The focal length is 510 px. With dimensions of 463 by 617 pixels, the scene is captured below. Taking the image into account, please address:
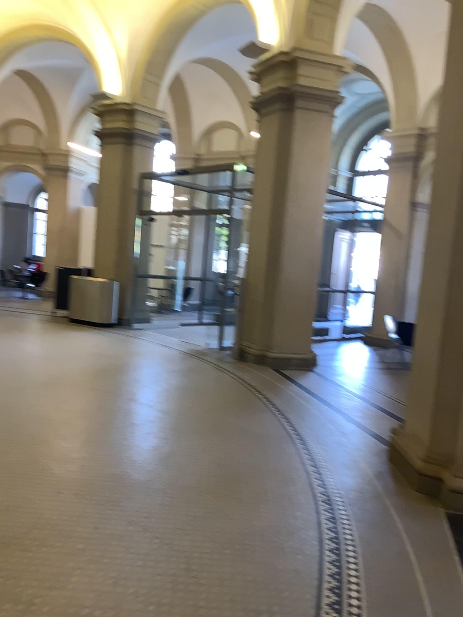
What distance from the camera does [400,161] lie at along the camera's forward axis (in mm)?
4293

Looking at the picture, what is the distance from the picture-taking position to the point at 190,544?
9.04ft

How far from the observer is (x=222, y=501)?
3.27 metres

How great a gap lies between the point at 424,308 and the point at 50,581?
2911mm

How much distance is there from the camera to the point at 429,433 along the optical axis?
3.76m

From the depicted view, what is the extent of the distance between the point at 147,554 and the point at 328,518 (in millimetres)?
1171

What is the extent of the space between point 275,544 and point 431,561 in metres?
0.86

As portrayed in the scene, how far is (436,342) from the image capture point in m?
3.62

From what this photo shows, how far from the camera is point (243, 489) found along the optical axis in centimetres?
347

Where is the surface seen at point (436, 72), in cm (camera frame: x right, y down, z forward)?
(160, -178, 398)

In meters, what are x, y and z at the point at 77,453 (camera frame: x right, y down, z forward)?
(-1.15, 1.14, 3.85)

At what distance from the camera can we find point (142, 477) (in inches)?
139

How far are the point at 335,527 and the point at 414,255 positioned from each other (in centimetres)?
217

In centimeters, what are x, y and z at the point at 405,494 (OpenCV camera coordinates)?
(123, 135, 360)

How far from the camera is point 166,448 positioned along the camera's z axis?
410 cm

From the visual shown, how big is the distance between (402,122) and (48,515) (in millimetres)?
3866

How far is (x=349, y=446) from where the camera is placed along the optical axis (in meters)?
4.45
